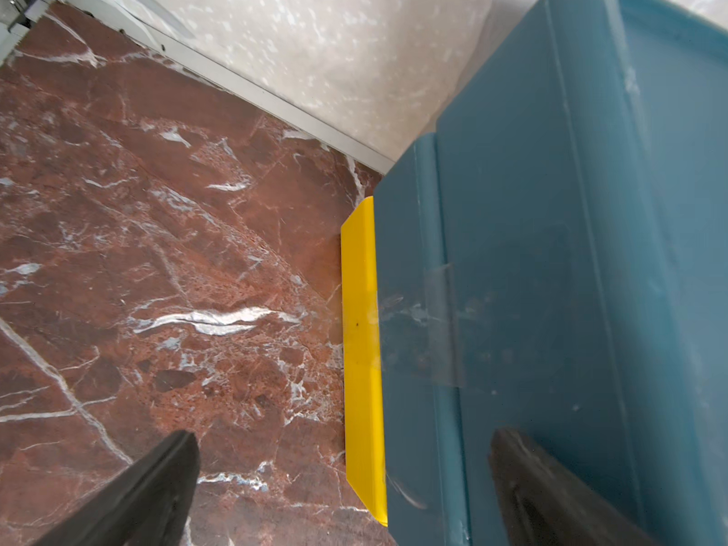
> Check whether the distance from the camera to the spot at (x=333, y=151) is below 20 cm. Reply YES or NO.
NO
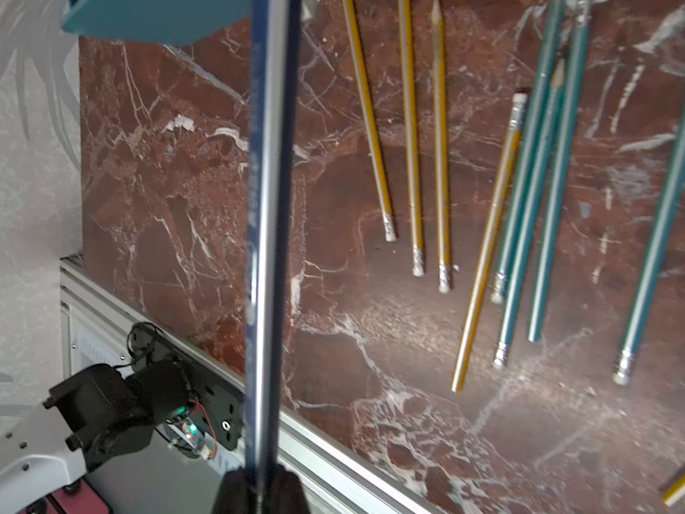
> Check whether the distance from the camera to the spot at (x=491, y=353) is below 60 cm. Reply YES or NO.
YES
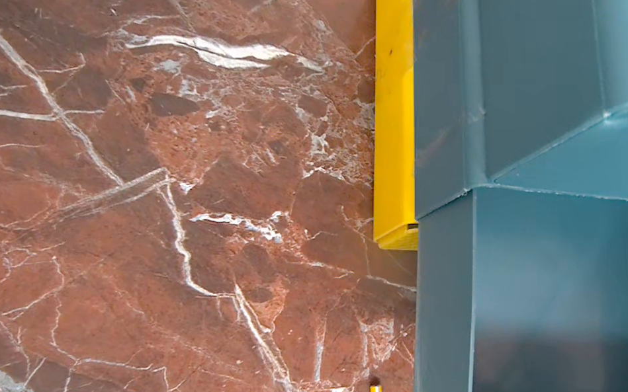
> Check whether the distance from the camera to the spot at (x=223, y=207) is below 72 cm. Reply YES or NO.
YES
